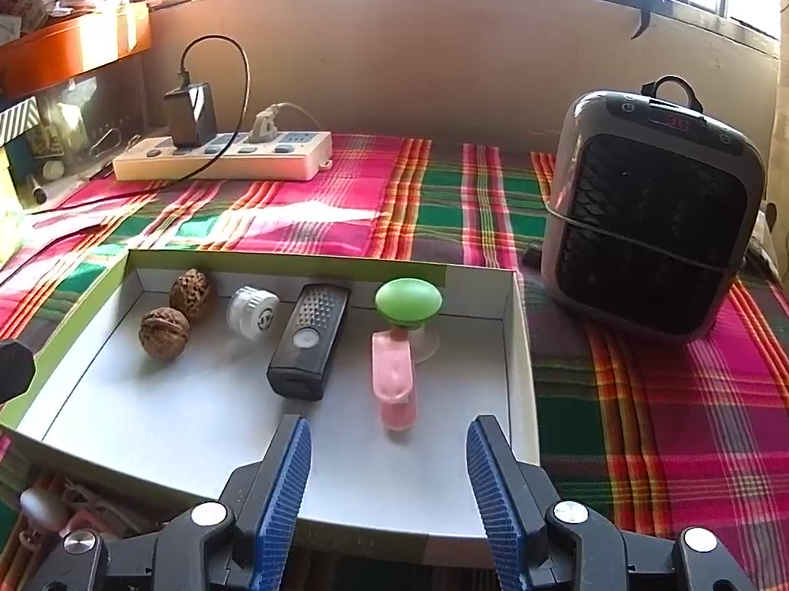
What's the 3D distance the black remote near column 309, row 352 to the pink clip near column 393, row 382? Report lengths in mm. roughly 42 mm
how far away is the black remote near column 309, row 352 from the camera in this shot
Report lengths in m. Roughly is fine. About 0.20 m.
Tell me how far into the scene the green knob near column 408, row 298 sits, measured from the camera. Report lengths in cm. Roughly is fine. 22 cm or so.
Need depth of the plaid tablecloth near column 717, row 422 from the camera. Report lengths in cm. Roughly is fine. Approximately 19 cm.
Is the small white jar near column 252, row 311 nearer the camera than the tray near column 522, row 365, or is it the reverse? I'd say the tray.
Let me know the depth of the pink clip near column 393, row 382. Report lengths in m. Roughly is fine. Maybe 0.19 m.
